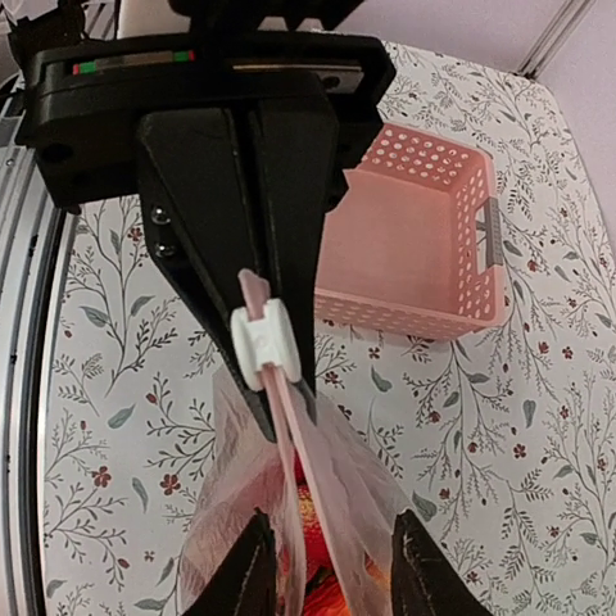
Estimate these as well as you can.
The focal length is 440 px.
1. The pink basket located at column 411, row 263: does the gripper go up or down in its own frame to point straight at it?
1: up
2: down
2
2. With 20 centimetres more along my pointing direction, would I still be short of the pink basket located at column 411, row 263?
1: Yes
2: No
1
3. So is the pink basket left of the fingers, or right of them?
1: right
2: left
1
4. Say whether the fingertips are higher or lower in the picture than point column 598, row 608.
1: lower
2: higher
2
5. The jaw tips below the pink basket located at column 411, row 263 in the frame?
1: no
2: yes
2
